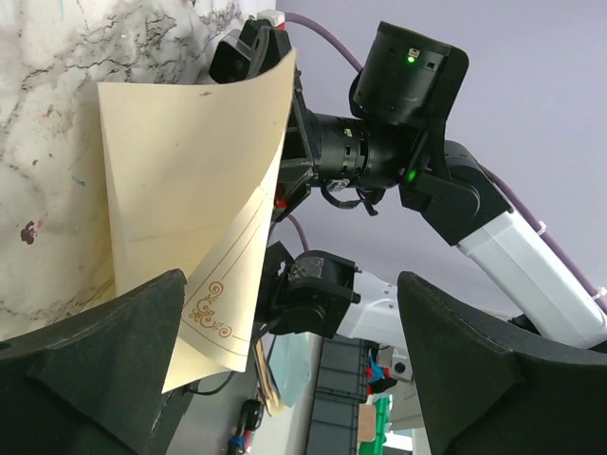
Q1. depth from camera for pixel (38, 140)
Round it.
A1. 15 centimeters

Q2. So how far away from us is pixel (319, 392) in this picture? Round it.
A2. 235 centimeters

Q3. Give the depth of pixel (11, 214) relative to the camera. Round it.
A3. 15 centimeters

